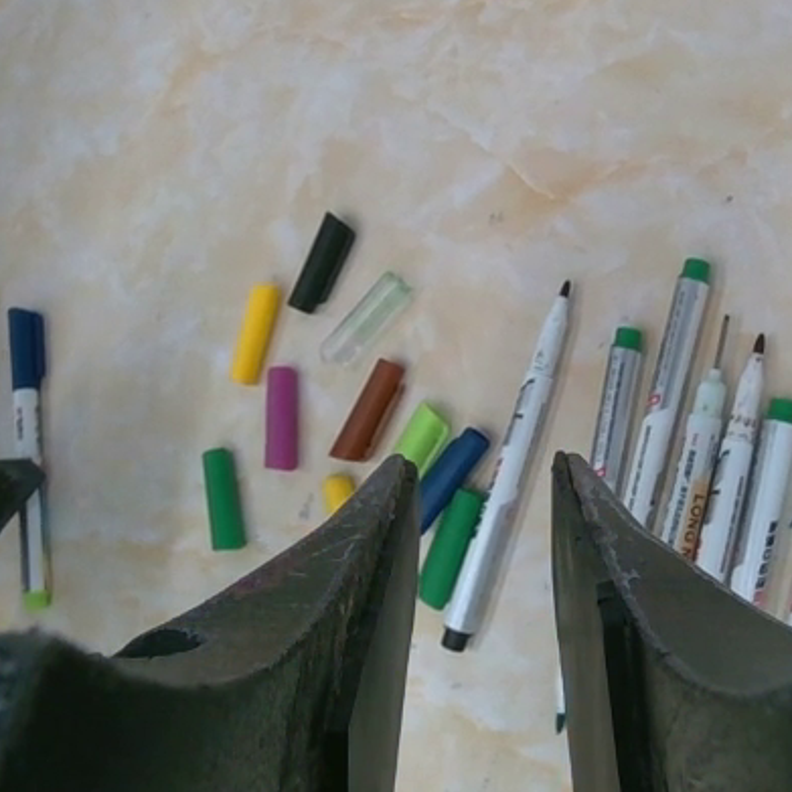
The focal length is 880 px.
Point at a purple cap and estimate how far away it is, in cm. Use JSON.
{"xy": [284, 377], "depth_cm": 34.9}
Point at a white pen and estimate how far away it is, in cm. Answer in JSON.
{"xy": [462, 614], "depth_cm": 30.1}
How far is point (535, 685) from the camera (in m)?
0.29
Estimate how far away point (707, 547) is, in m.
0.27
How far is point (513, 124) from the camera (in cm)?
34.2
